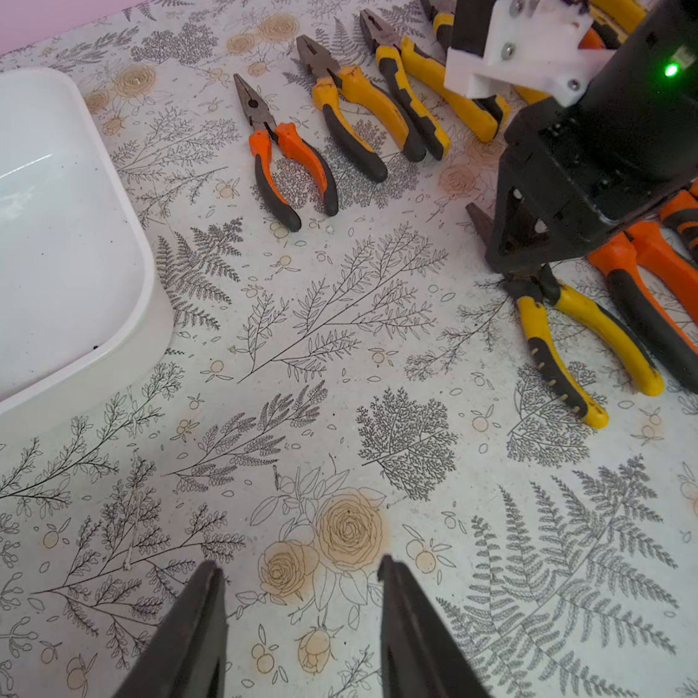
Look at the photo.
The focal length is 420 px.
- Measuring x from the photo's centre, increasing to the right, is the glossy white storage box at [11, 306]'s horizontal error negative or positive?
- negative
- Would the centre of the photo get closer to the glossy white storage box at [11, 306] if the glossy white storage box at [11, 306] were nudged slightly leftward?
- no
